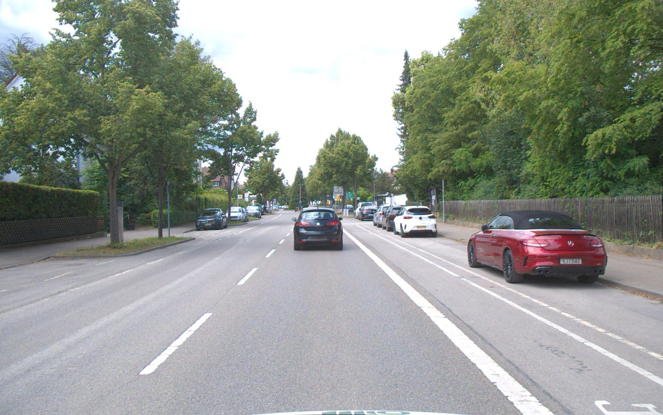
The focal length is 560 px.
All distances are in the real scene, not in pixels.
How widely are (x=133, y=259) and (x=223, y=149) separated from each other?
1282 inches

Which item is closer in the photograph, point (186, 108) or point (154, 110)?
point (154, 110)

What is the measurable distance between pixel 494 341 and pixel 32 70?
62.5ft

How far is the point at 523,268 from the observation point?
10887 millimetres

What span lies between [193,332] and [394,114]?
175ft

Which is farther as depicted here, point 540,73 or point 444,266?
point 540,73

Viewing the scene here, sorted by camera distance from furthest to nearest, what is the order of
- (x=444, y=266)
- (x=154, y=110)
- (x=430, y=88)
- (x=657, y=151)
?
(x=430, y=88)
(x=657, y=151)
(x=154, y=110)
(x=444, y=266)

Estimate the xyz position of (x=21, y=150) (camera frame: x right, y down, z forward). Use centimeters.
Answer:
(-1054, -170, 1863)

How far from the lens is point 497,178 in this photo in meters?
31.6

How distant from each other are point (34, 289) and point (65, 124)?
7580mm

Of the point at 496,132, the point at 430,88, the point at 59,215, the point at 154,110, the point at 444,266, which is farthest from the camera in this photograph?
the point at 430,88

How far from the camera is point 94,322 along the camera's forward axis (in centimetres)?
757

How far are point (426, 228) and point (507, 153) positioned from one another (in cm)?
509

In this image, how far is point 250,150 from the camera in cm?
5222

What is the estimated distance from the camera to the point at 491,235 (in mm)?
12797

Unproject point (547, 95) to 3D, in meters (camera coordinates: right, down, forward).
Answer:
(7.47, -3.65, 19.78)

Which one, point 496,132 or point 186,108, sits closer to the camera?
point 186,108

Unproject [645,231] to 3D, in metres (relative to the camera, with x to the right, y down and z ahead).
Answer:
(8.11, 0.69, 14.64)

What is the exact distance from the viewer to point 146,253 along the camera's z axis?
19981 millimetres

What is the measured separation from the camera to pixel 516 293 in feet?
32.4

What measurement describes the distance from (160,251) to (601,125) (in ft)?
52.2

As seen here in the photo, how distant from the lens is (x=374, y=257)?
16697 mm

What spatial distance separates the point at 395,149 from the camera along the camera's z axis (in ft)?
165
